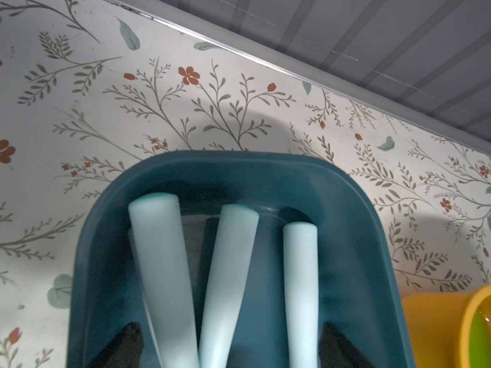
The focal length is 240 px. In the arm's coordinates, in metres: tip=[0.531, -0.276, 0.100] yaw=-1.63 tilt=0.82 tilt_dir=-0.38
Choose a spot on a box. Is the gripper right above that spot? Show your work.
Box: pixel (220, 161)
Spot straight below the gripper: (201, 315)
Offset right in the picture ≈ -0.001 m
Offset up in the picture ≈ 0.075 m
Picture right, in the arm's axes = (cos(yaw), sin(yaw)) = (cos(-1.63), sin(-1.63)) = (-0.059, -0.998)
Picture up, in the arm's axes = (-sin(yaw), cos(yaw)) = (0.998, -0.059)
Move = offset right · picture right + offset up · picture up = -0.001 · (-0.059, -0.998) + 0.075 · (0.998, -0.059) = (0.075, -0.003) m
New position = tip + move = (0.531, -0.276) + (0.075, -0.003) = (0.606, -0.279) m
Length of the move = √(0.075² + (-0.003)²) = 0.075 m
Lined up (within 0.02 m)? 0.075 ≥ 0.02, so no
